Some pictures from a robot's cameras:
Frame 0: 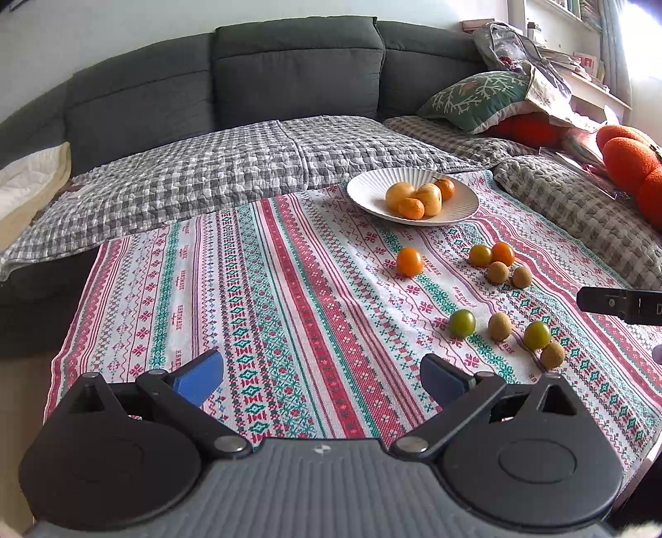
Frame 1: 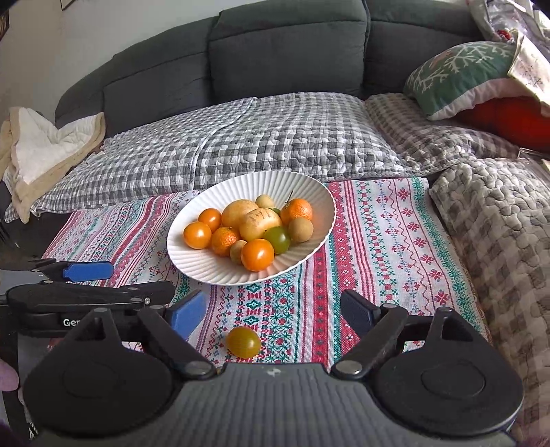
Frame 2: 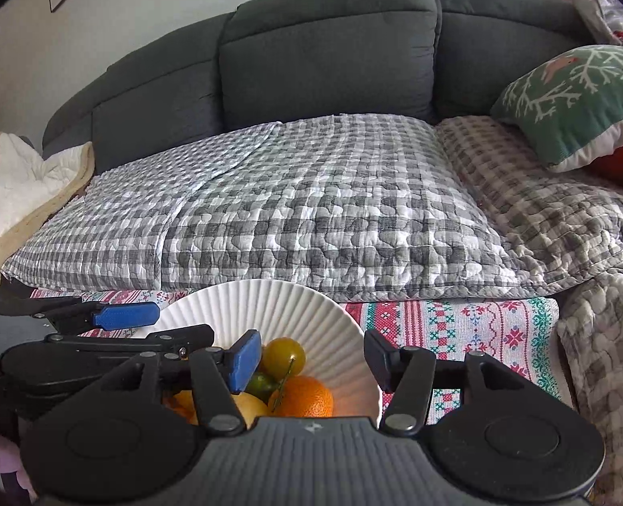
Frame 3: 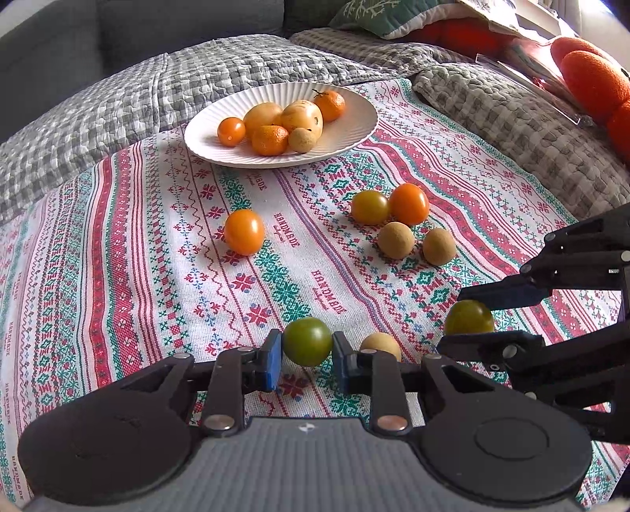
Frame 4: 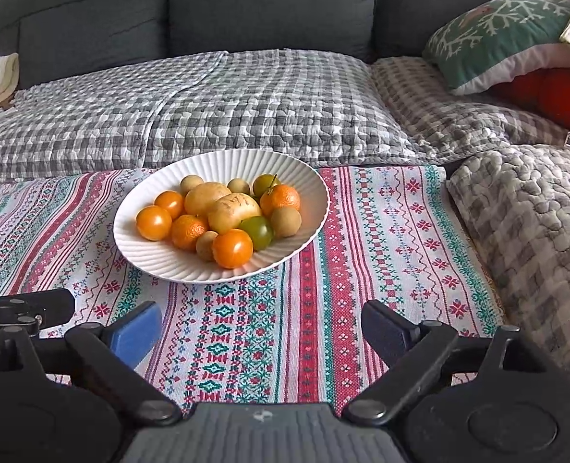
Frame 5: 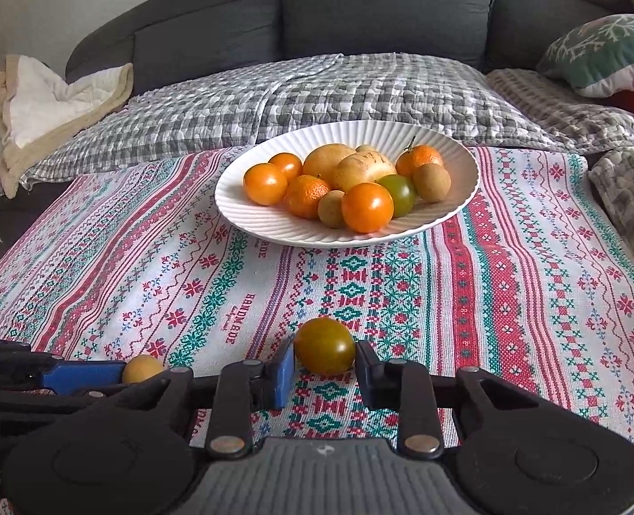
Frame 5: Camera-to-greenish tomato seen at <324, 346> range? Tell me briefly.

Somewhere near 5.4 in.

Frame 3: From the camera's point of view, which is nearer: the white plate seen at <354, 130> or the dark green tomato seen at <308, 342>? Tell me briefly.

Should be the dark green tomato.

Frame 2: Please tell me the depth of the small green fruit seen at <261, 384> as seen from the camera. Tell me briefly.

Somewhere near 7.0 in.

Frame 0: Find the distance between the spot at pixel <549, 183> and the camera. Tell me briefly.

Somewhere near 18.5 in.

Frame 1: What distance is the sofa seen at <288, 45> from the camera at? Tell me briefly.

Close to 27.2 in.

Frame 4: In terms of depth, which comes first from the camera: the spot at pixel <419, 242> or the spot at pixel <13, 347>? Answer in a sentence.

The spot at pixel <13, 347> is closest.

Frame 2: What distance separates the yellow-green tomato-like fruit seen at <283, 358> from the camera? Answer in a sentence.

The yellow-green tomato-like fruit seen at <283, 358> sits about 7.2 in away.

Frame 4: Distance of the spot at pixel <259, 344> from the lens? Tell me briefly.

About 10.5 in from the camera.

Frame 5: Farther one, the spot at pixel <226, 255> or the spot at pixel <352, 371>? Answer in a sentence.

The spot at pixel <226, 255> is more distant.

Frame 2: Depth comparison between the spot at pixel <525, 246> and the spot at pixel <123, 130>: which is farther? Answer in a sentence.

The spot at pixel <123, 130>, it's more distant.

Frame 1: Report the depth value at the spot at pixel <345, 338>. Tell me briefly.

Roughly 8.3 in.

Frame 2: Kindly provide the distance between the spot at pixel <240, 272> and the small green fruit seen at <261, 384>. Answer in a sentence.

I get 5.4 in.

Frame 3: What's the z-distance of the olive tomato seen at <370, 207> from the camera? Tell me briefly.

Somewhere near 8.9 in.

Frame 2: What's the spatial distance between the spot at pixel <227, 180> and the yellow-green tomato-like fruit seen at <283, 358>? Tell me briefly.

Close to 11.8 in.

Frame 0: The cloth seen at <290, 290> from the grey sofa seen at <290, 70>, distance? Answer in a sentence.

That's roughly 34.6 in.

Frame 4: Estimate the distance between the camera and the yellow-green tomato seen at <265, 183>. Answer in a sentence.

It's about 14.4 in away.

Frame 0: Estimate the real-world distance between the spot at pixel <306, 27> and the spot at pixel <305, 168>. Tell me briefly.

Best guess: 29.3 in.

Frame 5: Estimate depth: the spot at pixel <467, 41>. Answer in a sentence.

I'd estimate 24.8 in.

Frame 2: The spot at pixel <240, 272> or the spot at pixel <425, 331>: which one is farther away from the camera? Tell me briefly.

The spot at pixel <240, 272>, by depth.

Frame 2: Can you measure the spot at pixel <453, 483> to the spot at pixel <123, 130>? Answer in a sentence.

It comes to 44.3 in.

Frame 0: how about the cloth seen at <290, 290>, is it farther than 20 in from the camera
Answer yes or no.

No.

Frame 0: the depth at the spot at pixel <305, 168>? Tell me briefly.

Estimated at 21.5 in.

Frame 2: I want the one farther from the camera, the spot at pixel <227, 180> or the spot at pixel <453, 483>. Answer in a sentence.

The spot at pixel <227, 180> is the farther one.

